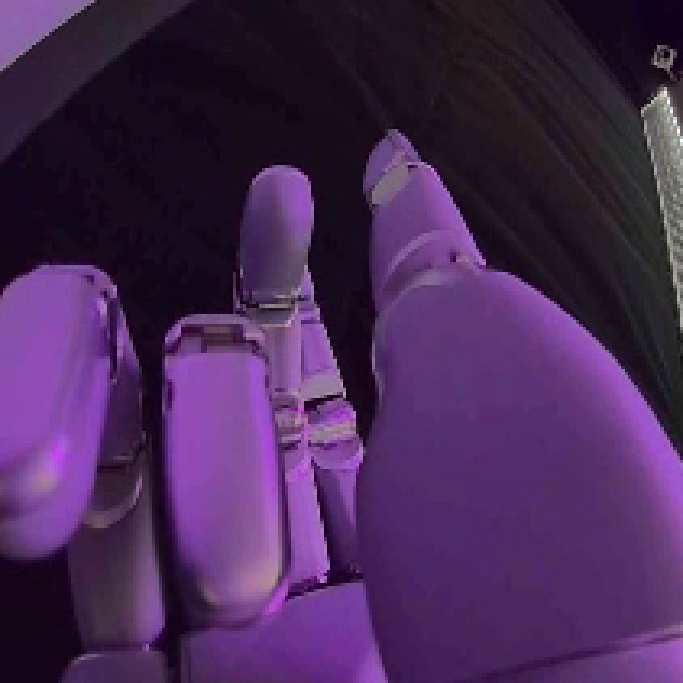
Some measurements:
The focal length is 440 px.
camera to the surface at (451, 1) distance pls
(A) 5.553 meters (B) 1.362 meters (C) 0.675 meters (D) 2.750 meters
(B)
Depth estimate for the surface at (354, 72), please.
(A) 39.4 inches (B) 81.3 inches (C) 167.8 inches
(A)
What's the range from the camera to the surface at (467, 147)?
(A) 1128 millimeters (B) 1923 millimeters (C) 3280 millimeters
(A)
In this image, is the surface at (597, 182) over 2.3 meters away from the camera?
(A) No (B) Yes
(A)
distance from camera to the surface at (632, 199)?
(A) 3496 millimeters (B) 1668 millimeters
(B)
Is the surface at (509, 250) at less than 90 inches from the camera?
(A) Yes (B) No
(A)
